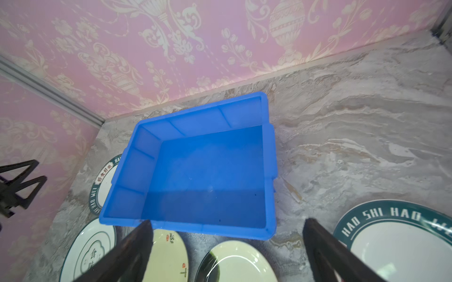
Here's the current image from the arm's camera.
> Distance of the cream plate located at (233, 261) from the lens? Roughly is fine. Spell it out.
twenty-nine centimetres
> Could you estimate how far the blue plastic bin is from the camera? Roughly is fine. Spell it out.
forty centimetres
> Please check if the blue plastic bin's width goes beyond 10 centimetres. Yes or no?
yes
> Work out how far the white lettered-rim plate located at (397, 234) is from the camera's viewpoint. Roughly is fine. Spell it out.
twenty-three centimetres
